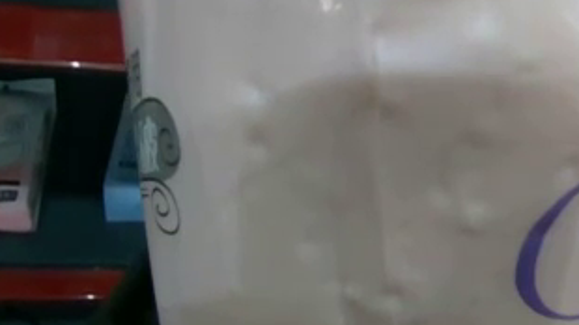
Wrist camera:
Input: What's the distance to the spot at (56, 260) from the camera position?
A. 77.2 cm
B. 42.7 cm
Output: A. 77.2 cm
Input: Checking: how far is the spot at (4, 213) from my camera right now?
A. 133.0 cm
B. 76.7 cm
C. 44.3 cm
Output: B. 76.7 cm
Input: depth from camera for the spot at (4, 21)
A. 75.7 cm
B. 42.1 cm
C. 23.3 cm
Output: B. 42.1 cm
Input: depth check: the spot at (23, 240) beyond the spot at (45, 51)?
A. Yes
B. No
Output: A. Yes
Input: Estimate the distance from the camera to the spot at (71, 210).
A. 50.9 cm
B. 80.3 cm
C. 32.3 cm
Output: B. 80.3 cm
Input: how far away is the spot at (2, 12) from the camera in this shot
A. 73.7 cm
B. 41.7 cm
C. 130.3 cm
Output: B. 41.7 cm
